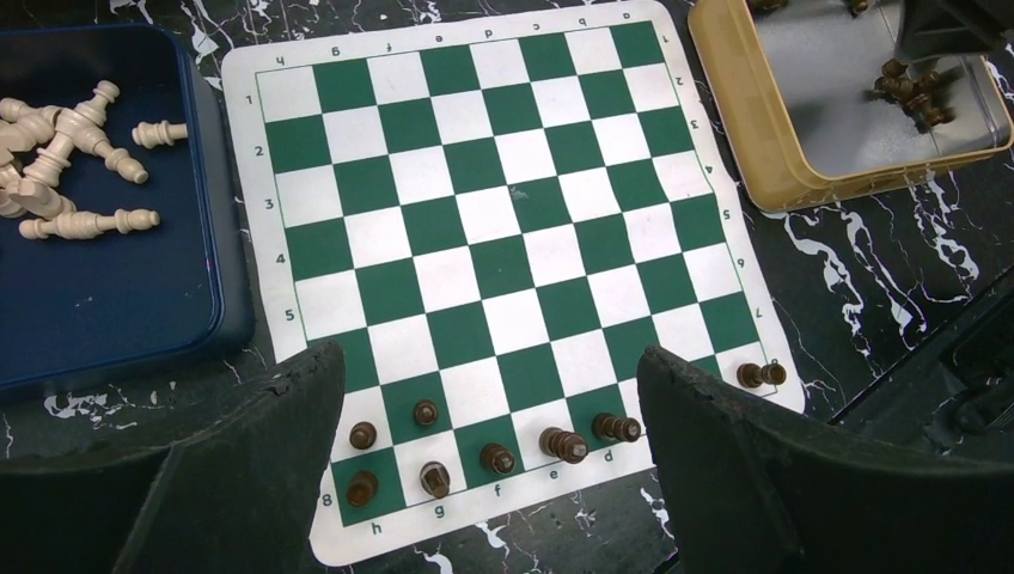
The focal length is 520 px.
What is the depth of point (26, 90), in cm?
30.1
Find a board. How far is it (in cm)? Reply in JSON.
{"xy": [498, 230], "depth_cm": 34.5}
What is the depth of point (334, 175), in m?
0.336
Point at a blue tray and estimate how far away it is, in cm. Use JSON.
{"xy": [128, 305], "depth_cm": 29.9}
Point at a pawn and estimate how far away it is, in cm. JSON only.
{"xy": [153, 134], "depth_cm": 30.8}
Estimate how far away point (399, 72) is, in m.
0.358
